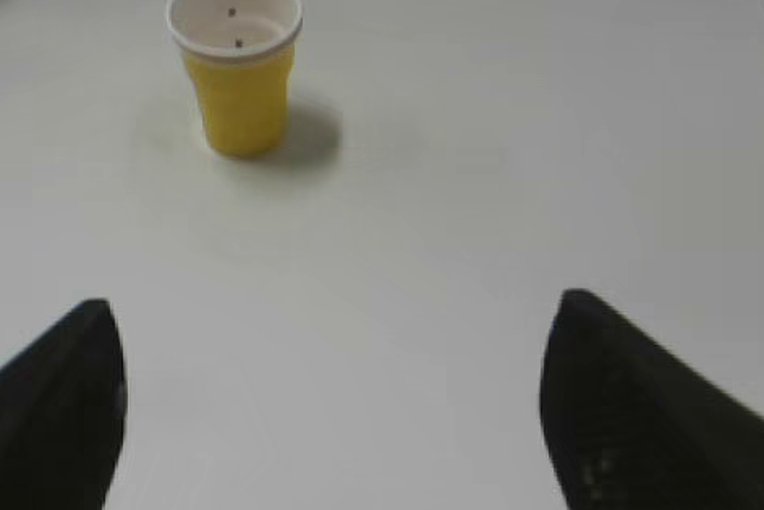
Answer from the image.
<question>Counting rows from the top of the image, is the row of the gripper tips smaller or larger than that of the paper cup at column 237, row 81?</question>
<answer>larger</answer>
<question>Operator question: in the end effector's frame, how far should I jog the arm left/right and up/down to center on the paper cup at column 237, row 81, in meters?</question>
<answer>left by 0.05 / down by 0.04</answer>
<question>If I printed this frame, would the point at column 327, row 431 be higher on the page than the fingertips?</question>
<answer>no</answer>
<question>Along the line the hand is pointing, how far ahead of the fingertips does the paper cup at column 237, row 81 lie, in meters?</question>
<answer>0.30</answer>
